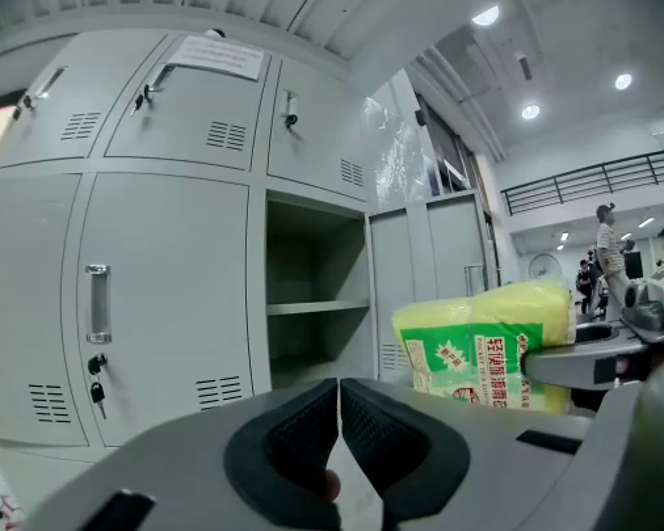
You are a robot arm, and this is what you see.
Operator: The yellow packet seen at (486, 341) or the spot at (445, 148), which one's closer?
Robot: yellow packet seen at (486, 341)
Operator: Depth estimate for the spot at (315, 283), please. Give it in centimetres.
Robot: 76.7
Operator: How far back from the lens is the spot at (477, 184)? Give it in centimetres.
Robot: 429.1
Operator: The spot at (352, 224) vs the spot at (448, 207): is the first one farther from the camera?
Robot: Yep
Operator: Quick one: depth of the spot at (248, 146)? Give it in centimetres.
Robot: 32.7
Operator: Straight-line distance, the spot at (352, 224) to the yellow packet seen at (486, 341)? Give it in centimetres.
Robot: 47.5
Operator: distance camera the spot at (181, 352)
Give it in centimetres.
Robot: 22.5
